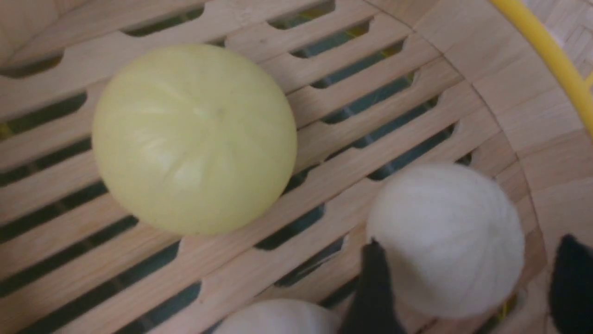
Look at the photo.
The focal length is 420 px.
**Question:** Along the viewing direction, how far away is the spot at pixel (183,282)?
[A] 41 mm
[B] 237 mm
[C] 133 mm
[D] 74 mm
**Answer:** [C] 133 mm

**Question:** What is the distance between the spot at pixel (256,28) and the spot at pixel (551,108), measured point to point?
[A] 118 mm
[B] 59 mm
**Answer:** [A] 118 mm

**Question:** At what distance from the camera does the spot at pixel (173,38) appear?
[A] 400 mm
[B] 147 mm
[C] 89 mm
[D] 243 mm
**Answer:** [B] 147 mm

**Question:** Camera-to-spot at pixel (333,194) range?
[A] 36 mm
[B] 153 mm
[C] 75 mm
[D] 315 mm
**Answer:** [B] 153 mm

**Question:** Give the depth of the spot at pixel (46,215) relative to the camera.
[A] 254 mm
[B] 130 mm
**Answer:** [B] 130 mm

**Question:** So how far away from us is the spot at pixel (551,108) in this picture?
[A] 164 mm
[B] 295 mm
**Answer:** [A] 164 mm

